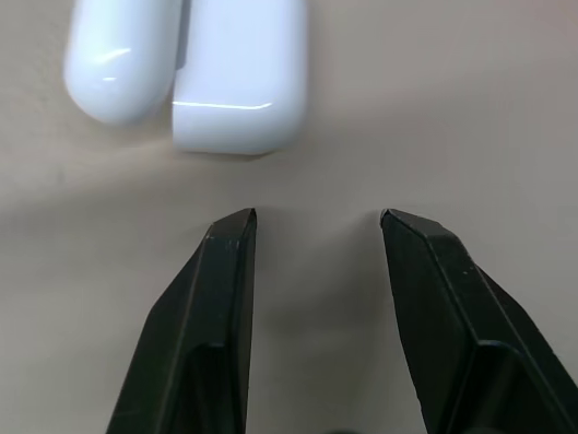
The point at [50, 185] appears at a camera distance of 9.8 centimeters.
